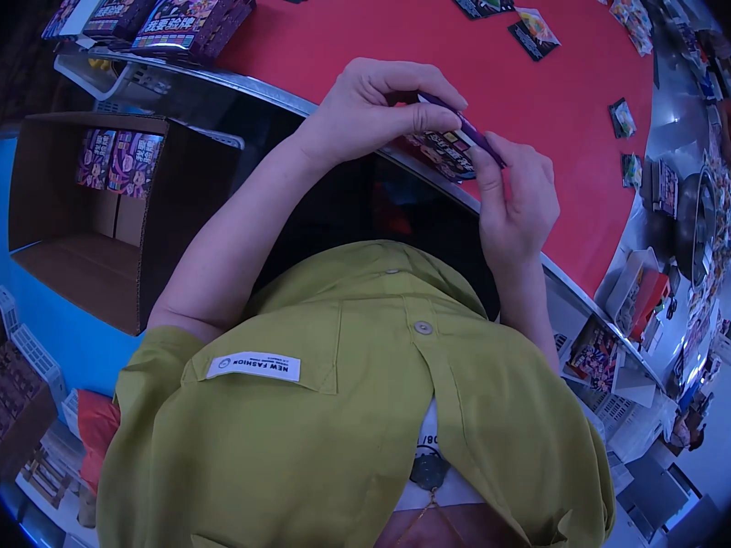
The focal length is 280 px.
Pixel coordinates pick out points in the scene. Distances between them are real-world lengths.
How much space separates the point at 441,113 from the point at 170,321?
26.8cm

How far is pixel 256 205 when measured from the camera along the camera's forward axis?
20.1cm

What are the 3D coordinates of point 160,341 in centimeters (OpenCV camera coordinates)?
(-16.4, 5.4, 17.6)

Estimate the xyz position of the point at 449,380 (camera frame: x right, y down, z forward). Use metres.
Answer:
(0.052, 0.066, 0.161)

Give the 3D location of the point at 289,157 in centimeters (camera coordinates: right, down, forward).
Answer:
(-5.6, -8.5, 18.9)

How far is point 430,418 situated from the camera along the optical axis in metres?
0.15

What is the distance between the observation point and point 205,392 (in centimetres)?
12.3

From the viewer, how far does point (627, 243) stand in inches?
13.57

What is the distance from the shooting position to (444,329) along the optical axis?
0.19 meters

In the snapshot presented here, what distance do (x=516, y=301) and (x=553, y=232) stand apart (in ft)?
0.69

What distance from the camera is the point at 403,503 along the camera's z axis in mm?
113

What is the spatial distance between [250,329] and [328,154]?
12.8cm

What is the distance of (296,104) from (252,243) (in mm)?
142

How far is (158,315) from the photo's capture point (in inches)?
8.07

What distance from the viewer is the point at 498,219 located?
18.6 centimetres

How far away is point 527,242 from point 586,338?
0.96 m

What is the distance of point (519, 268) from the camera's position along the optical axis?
199 mm
